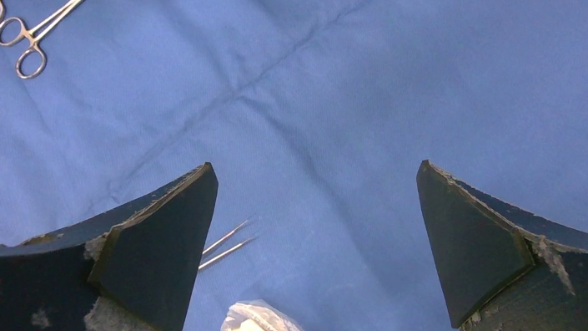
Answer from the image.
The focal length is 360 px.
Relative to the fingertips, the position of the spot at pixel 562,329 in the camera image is lower.
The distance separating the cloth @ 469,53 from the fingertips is 17.6 cm.
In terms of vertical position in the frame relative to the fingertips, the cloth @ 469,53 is further up.
